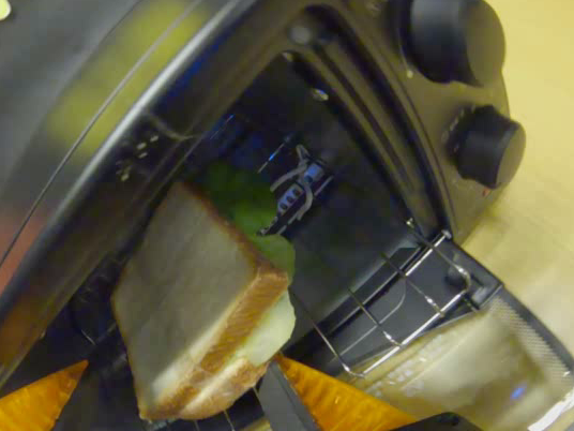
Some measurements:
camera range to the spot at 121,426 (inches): 7
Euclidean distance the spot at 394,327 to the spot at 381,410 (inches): 3
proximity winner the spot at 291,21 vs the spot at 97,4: spot at 291,21
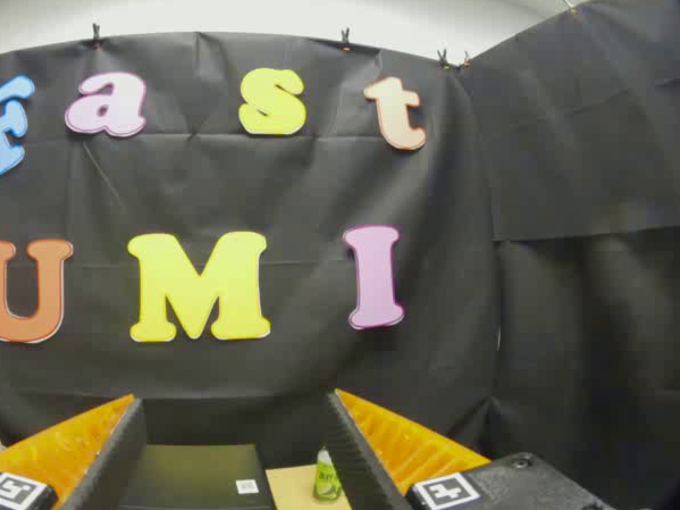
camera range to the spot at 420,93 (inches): 45
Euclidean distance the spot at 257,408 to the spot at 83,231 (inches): 27
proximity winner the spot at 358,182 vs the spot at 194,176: spot at 194,176
